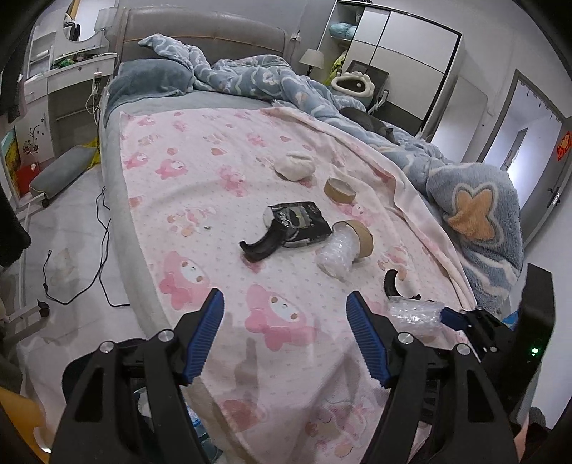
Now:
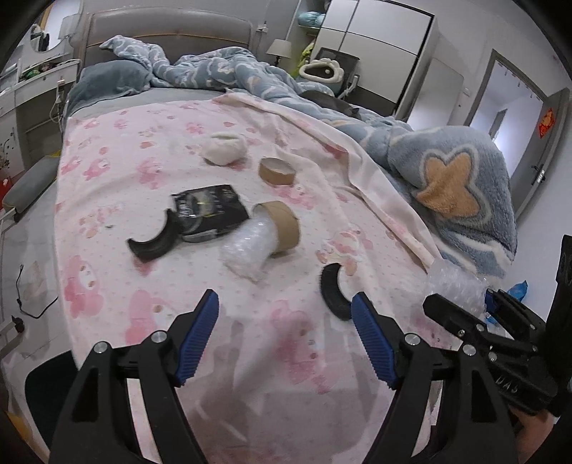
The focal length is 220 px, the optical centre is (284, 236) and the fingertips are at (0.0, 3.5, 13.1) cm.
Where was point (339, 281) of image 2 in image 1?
[395, 284]
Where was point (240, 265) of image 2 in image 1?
[335, 268]
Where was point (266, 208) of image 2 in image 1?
[350, 225]
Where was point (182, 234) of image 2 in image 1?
[285, 241]
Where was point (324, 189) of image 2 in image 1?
[379, 211]
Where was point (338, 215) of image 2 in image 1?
[393, 233]
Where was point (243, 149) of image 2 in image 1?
[313, 169]
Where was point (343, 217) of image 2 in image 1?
[396, 234]
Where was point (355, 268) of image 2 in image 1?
[405, 274]
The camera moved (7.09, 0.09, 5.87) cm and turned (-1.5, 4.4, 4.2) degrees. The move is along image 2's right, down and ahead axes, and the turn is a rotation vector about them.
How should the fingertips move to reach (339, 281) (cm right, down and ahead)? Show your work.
In image 1: (395, 284)
Lens distortion: too large to triangulate
Depth by eye: about 19.6 cm
Right of the camera: about 5.2 cm
Down from the camera: about 4.2 cm
From the fingertips = (right, down, depth) - fingertips = (5.2, 4.2, 19.6) - (0.0, 3.5, 13.1) = (5.2, 0.7, 6.5) cm
Between the fingers? no
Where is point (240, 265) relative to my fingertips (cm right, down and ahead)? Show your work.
In image 1: (335, 268)
Lens distortion: small
Without the rotation = (335, 268) rotated by (1.5, -4.4, -4.2) degrees = (319, 259)
Parallax in x = 319 - 240 = 79 px
Pixels from centre = 319 - 284 = 35 px
Depth = (focal length * move right - pixels from centre * move ahead) / parallax = (220 * 7.09 - 35 * 5.87) / 79 = (1559.8 - 205.45) / 79 = 1354.35 / 79 = 17.1 cm
Right of the camera = (x - centre x) * depth / focal length = (240 - 284) * 17.1 / 220 = -3.4 cm
Down from the camera = (y - centre y) * depth / focal length = (265 - 236) * 17.1 / 220 = 2.3 cm
From the fingertips = (right, down, depth) - fingertips = (-3.4, 2.3, 17.1) - (0.0, 3.5, 13.1) = (-3.4, -1.2, 4.0) cm
Between the fingers? no
